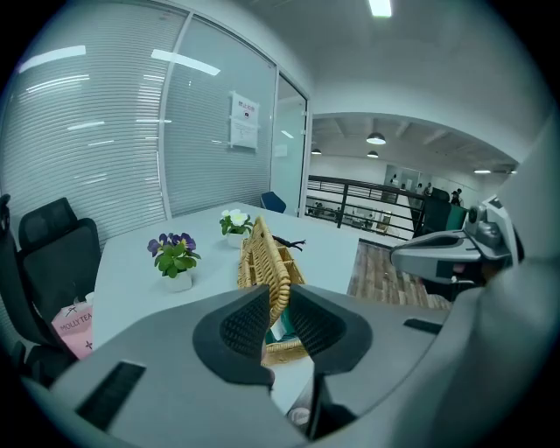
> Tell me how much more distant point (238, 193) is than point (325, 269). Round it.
Point (238, 193) sits 79 centimetres further back.
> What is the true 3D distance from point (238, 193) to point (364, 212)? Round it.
About 253 centimetres.
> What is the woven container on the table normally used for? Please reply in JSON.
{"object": "wicker basket", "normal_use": "holding, storing or carrying items"}
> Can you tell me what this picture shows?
A gripper reaches toward an open wicker basket on a white table with two small potted plants, in an office with glass partitions and a railing in the background.
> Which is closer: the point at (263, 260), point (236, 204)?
The point at (263, 260) is nearer the lens.
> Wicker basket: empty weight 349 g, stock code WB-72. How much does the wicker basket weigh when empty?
The wicker basket weighs 349 g when empty.
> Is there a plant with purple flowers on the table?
Yes, a potted plant with purple flowers is on the table.
